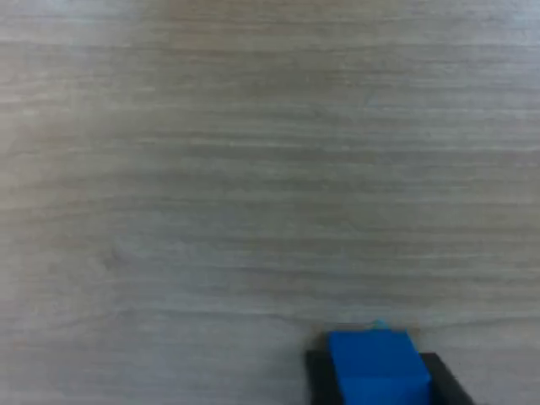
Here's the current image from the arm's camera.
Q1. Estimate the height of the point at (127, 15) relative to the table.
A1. 0.0 centimetres.

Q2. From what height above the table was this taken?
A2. 15.4 centimetres.

